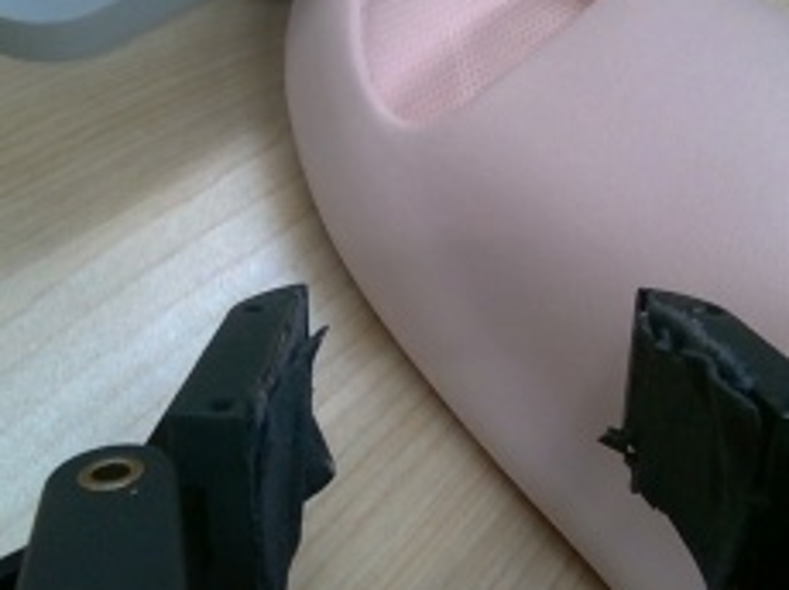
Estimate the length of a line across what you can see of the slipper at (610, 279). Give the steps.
Actual span ≈ 10.6 cm
Opposite edges: (509, 476), (755, 1)
Span in the image = √((755 - 509)² + (476 - 1)²) = 535 px
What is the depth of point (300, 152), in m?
0.162
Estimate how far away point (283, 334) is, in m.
0.093
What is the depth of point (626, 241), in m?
0.129
